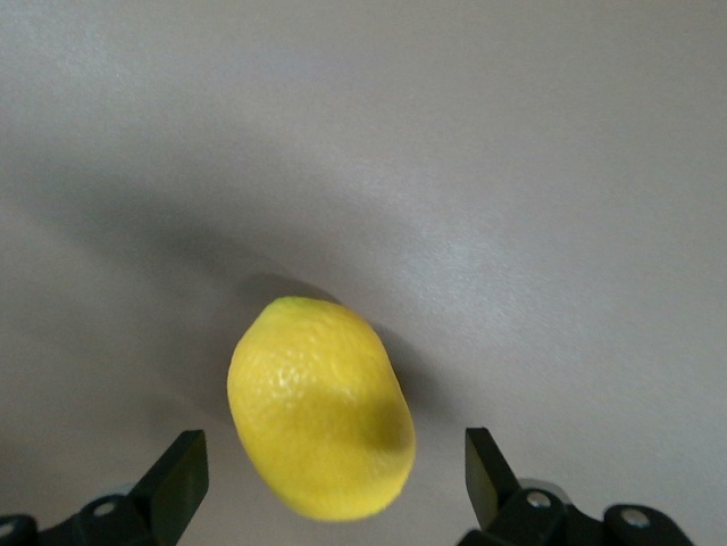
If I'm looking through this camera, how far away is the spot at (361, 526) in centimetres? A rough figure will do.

I'd say 20 centimeters.

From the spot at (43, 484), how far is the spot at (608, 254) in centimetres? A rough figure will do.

Somewhere around 27 centimeters.

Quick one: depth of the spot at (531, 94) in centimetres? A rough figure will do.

I'd say 19 centimeters.

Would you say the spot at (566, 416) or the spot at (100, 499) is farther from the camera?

The spot at (566, 416) is further away.

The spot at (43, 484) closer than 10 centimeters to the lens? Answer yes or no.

no

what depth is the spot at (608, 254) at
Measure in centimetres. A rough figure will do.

The camera is 19 centimeters from the spot at (608, 254).

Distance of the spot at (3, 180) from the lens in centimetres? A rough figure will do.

Roughly 18 centimeters.

